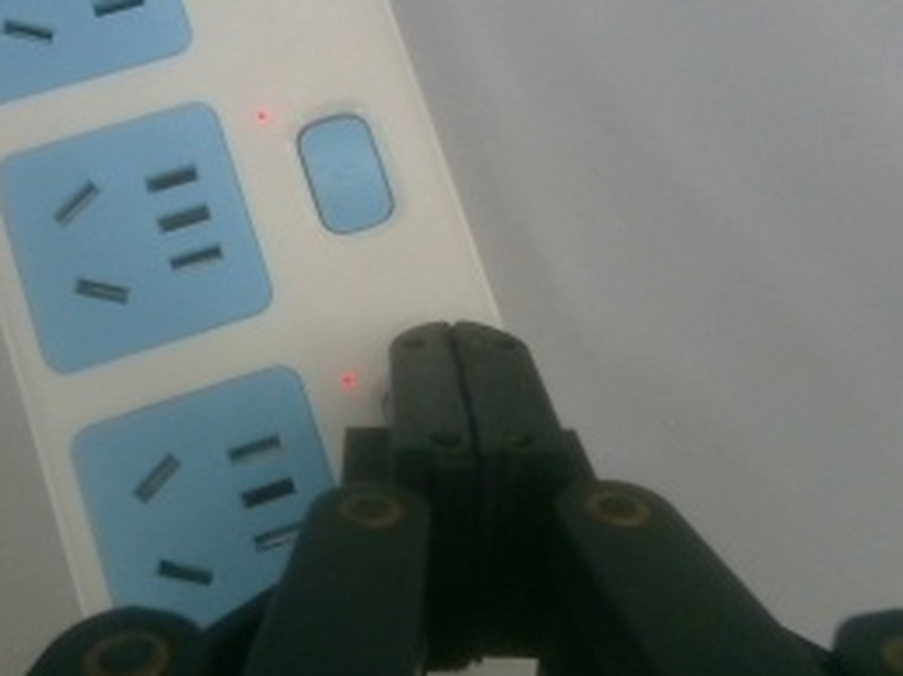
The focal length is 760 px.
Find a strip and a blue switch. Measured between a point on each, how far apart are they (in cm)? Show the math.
Strip: pixel (131, 239), depth ≈ 11.3 cm
Blue switch: pixel (348, 173), depth ≈ 11.7 cm
Difference in the image plane ≈ 3.4 cm
Depth difference = 11.7 - 11.3 = 0.4 cm
Straight-line distance = √(difference in the image plane² + depth difference²) = √(3.4² + 0.4²) = 3.4 cm
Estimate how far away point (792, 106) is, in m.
0.15
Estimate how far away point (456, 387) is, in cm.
8.5
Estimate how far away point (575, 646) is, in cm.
7.0
